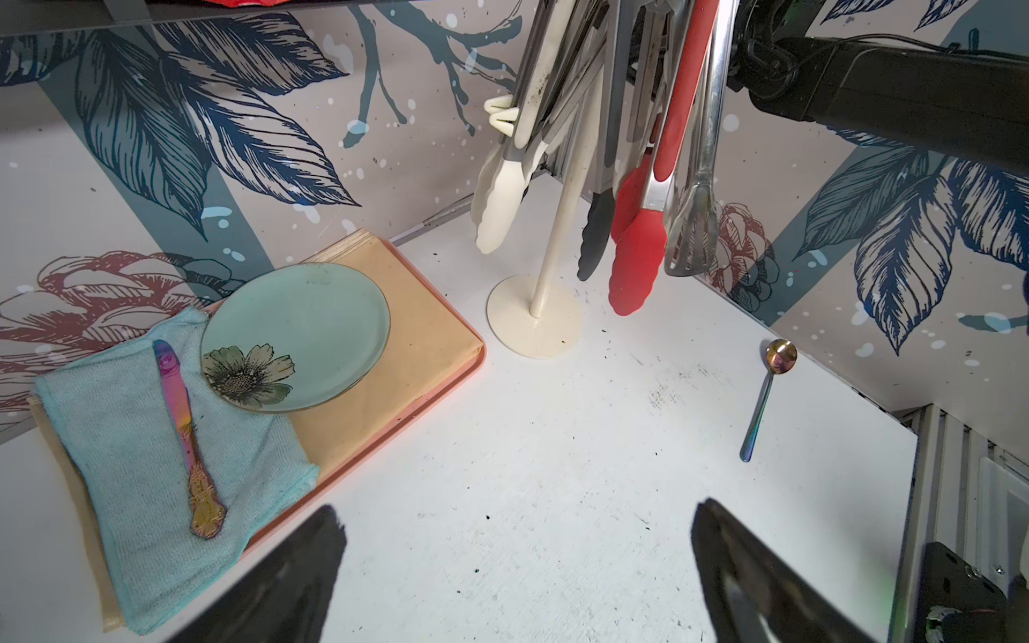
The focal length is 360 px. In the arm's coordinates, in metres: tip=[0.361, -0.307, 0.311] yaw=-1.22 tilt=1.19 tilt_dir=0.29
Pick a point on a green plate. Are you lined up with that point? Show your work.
Green plate: pixel (311, 329)
Going straight down, the gripper lands at: (463, 609)
Error right in the image ~ -0.206 m
Error up in the image ~ 0.251 m
Image right, in the arm's axes = (cos(yaw), sin(yaw)) = (cos(-1.22), sin(-1.22)) = (0.344, -0.939)
Image up, in the arm's axes = (-sin(yaw), cos(yaw)) = (0.939, 0.344)
Move = error right * image right + error up * image up = -0.206 * (0.344, -0.939) + 0.251 * (0.939, 0.344) = (0.165, 0.280) m
Goal = tip + move = (0.361, -0.307) + (0.165, 0.280) = (0.526, -0.027) m
Length of the move = sqrt(0.165**2 + 0.280**2) = 0.325 m
Lined up (within 0.02 m)? 0.325 >= 0.02, so no
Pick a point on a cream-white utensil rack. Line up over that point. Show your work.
Cream-white utensil rack: pixel (535, 329)
Going straight down, the gripper lands at: (463, 609)
Error right in the image ~ 0.075 m
Error up in the image ~ 0.290 m
Image right, in the arm's axes = (cos(yaw), sin(yaw)) = (cos(-1.22), sin(-1.22)) = (0.344, -0.939)
Image up, in the arm's axes = (-sin(yaw), cos(yaw)) = (0.939, 0.344)
Move = error right * image right + error up * image up = 0.075 * (0.344, -0.939) + 0.290 * (0.939, 0.344) = (0.298, 0.029) m
Goal = tip + move = (0.361, -0.307) + (0.298, 0.029) = (0.659, -0.278) m
Length of the move = sqrt(0.298**2 + 0.029**2) = 0.299 m
Lined up already (within 0.02 m)? 0.299 >= 0.02, so no
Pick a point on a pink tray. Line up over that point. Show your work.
Pink tray: pixel (446, 383)
Going straight down, the gripper lands at: (463, 609)
Error right in the image ~ -0.038 m
Error up in the image ~ 0.200 m
Image right, in the arm's axes = (cos(yaw), sin(yaw)) = (cos(-1.22), sin(-1.22)) = (0.344, -0.939)
Image up, in the arm's axes = (-sin(yaw), cos(yaw)) = (0.939, 0.344)
Move = error right * image right + error up * image up = -0.038 * (0.344, -0.939) + 0.200 * (0.939, 0.344) = (0.175, 0.104) m
Goal = tip + move = (0.361, -0.307) + (0.175, 0.104) = (0.536, -0.203) m
Length of the move = sqrt(0.175**2 + 0.104**2) = 0.204 m
Lined up already (within 0.02 m)? 0.204 >= 0.02, so no
